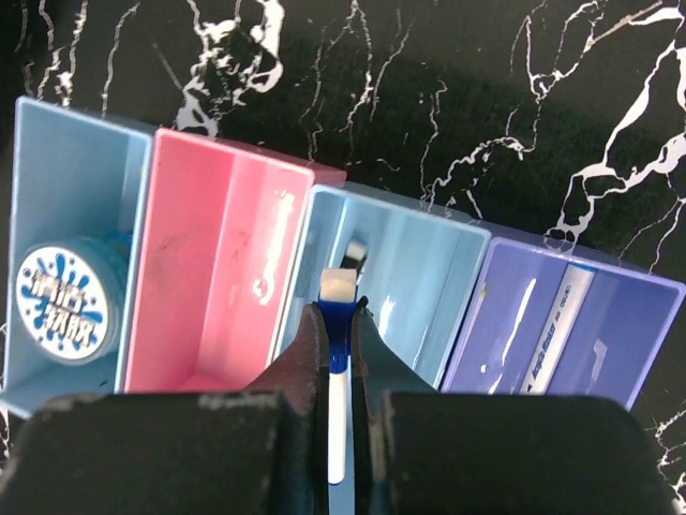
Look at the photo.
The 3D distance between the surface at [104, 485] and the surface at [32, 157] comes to 23.5cm.
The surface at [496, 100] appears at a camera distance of 21.8cm.
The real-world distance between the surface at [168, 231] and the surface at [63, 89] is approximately 14.4cm.
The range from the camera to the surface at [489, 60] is 21.5cm.
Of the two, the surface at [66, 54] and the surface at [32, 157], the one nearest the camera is the surface at [32, 157].
